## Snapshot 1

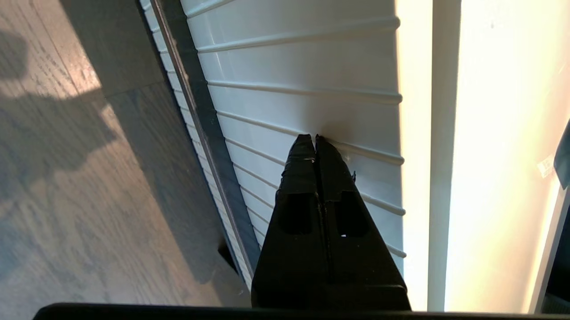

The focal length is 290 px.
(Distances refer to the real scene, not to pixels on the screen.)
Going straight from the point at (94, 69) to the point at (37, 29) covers 6.6 centimeters.
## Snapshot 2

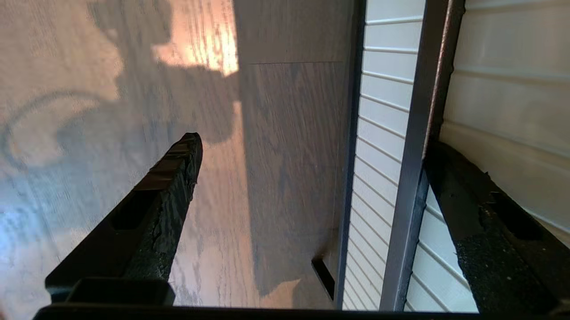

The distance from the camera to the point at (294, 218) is 45.7 centimeters.
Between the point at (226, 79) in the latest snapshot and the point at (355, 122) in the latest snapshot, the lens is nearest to the point at (355, 122) in the latest snapshot.
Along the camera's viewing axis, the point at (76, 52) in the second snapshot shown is 29.5 centimeters out.
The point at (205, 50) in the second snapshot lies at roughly 32.9 centimeters from the camera.
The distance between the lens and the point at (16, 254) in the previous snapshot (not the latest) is 37.4 centimeters.
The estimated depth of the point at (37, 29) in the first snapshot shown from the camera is 33.5 centimeters.
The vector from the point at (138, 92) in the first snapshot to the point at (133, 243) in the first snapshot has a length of 24.1 centimeters.
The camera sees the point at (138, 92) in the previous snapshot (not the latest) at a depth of 41.5 centimeters.
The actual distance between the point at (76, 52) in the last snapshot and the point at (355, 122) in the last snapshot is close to 29.7 centimeters.
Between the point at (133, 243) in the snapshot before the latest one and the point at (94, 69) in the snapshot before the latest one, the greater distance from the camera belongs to the point at (133, 243) in the snapshot before the latest one.
